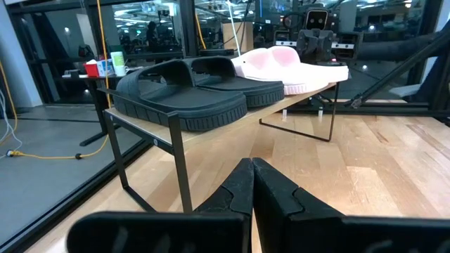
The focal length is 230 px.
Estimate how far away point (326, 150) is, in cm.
49.3
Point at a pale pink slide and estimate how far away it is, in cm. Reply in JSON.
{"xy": [272, 64], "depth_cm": 45.1}
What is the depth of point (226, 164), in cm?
46.6
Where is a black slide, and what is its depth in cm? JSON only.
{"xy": [263, 92], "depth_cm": 28.9}
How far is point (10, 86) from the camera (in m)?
3.671
